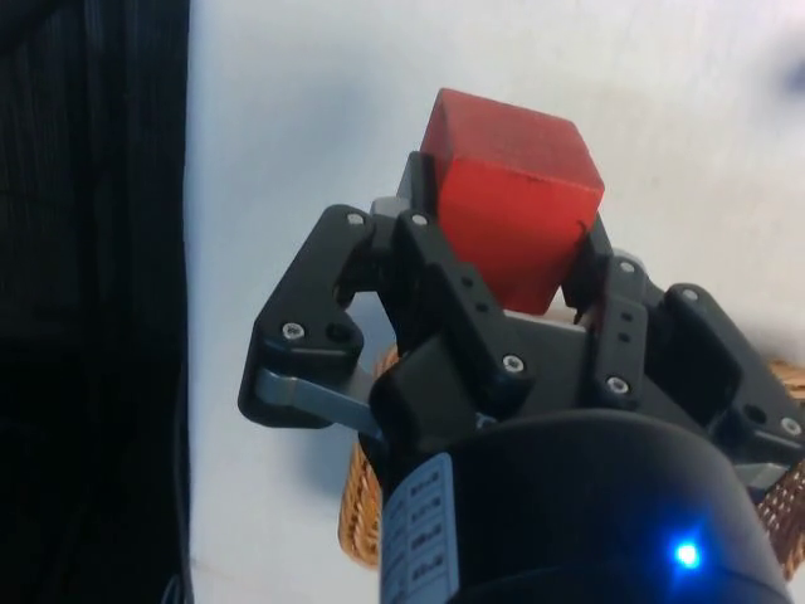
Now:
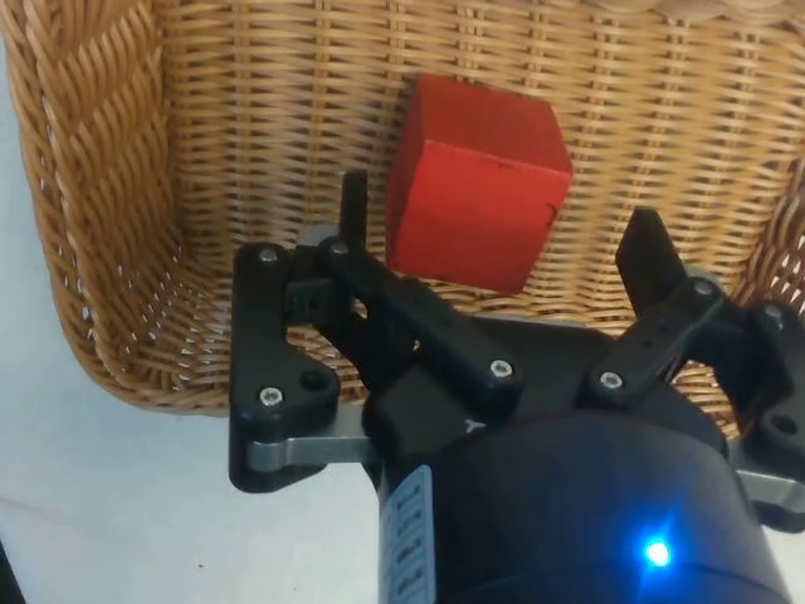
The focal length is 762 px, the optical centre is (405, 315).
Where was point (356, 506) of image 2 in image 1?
out of view
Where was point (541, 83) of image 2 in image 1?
hidden
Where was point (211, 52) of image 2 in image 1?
hidden
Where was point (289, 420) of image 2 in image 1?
moved
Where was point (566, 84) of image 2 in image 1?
hidden
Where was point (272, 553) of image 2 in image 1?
out of view
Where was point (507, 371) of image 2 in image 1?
moved
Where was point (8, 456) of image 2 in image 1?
[218, 582]
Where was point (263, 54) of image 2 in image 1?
hidden
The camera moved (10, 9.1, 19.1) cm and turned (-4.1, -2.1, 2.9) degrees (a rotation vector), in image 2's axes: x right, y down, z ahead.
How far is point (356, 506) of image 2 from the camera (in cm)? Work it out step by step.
In image 1: out of view, so can't triangulate
Depth ≈ 45.1 cm
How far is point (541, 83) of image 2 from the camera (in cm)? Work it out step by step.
In image 1: hidden, so can't triangulate
Depth ≈ 27.0 cm
